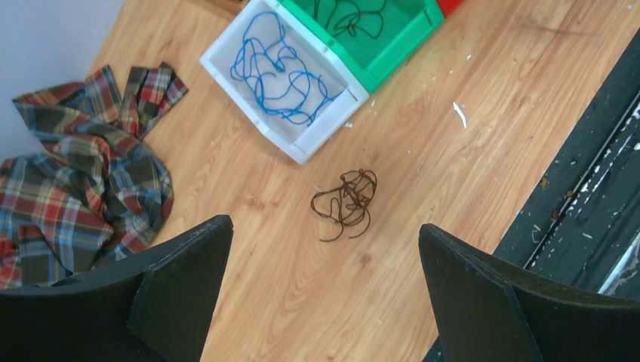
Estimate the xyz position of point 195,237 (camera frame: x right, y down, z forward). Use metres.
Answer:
(-0.045, 0.019, 0.113)

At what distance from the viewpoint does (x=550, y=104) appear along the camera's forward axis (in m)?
0.36

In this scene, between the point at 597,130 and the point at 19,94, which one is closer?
the point at 597,130

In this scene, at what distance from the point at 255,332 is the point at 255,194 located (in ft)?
0.61

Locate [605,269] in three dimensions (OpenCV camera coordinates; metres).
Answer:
(0.286, 0.087, 0.329)

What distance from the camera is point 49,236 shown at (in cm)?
48.3

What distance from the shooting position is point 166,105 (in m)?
0.51

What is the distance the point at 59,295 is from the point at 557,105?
441mm

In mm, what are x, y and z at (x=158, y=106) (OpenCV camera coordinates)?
(-264, -123, 513)

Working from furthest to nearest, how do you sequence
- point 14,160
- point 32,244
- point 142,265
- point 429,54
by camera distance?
1. point 14,160
2. point 32,244
3. point 429,54
4. point 142,265

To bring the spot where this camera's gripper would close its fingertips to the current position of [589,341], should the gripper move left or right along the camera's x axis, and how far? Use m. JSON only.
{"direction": "right", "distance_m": 0.045}

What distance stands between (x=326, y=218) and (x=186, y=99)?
0.29 meters

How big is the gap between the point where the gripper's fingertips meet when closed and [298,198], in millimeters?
290

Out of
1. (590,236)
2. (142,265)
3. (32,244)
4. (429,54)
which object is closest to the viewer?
(142,265)

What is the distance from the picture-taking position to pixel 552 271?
34.4cm

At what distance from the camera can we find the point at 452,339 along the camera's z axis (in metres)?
0.11

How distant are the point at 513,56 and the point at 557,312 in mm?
401

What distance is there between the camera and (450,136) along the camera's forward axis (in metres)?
0.39

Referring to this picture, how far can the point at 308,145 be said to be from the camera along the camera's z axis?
400 mm

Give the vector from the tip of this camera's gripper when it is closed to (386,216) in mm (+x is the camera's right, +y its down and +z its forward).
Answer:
(76, 20, 252)

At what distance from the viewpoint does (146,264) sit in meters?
0.09

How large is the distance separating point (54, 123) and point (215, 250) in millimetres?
587

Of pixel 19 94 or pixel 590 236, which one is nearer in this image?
pixel 590 236

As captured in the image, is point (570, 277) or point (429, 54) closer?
point (570, 277)

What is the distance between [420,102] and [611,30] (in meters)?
0.21

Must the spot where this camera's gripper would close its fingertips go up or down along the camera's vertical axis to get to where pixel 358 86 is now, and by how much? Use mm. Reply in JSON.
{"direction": "up", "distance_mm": 133}

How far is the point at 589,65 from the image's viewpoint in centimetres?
35.3
